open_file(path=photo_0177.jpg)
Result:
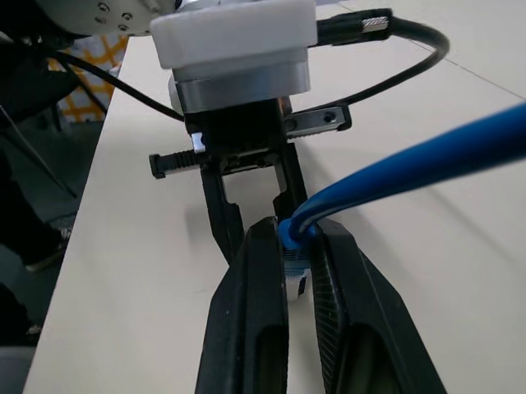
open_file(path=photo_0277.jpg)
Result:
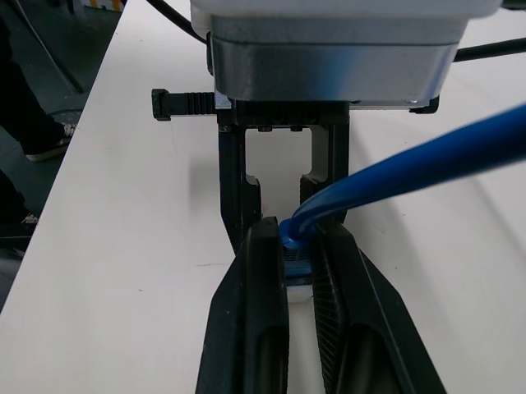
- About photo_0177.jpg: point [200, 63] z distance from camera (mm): 92
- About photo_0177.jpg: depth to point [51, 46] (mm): 183
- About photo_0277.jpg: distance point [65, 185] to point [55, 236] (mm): 31
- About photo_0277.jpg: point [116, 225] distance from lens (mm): 158
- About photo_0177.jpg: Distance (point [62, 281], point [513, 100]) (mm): 372
